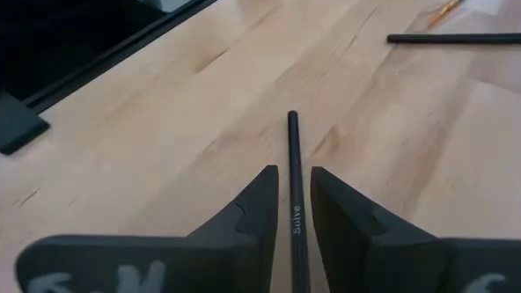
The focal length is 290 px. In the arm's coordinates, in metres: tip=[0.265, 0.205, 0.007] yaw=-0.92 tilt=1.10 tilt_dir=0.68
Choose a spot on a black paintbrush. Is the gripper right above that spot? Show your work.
Black paintbrush: pixel (293, 166)
Spot straight below the gripper: (297, 203)
Gap right in the image ≈ 0.000 m
Gap up in the image ≈ 0.018 m
Image right, in the arm's axes = (cos(yaw), sin(yaw)) = (cos(-0.92), sin(-0.92)) = (0.606, -0.796)
Image up, in the arm's axes = (-sin(yaw), cos(yaw)) = (0.796, 0.606)
Move = gap right * image right + gap up * image up = 0.000 * (0.606, -0.796) + 0.018 * (0.796, 0.606) = (0.014, 0.011) m
Goal = tip + move = (0.265, 0.205) + (0.014, 0.011) = (0.279, 0.216) m
Length of the move = sqrt(0.014^2 + 0.011^2) = 0.018 m
Lined up (within 0.02 m)? 0.018 < 0.02, so yes
